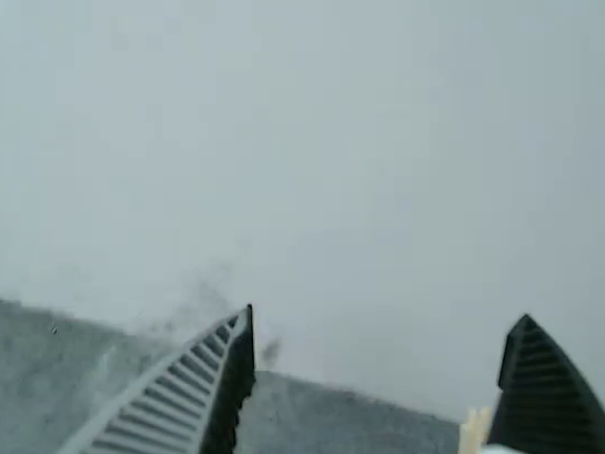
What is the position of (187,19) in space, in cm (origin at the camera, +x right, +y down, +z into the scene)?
(-8.1, -14.5, 35.3)

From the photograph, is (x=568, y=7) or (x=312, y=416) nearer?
(x=568, y=7)

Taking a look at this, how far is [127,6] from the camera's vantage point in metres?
0.35

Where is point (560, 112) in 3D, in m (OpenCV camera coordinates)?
(0.178, -0.079, 0.353)

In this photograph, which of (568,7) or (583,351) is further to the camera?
(583,351)

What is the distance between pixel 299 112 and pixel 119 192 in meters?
0.17

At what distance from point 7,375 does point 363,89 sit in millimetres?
346

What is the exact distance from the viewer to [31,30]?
14.57 inches

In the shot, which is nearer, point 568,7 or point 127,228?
point 568,7

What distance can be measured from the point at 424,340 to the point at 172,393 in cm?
40.7

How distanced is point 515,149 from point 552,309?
0.15 m

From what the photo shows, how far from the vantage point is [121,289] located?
0.47 m

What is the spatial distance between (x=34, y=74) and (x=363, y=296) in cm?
32.3

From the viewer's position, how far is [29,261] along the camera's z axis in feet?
1.53

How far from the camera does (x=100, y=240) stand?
457 millimetres

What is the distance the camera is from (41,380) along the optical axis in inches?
15.49

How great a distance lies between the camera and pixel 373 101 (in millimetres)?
370

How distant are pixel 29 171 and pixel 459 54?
1.190 ft

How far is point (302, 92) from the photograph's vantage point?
37.3 cm

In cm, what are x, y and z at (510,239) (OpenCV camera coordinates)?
(16.6, 1.0, 40.6)

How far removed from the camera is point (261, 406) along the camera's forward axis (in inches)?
16.96
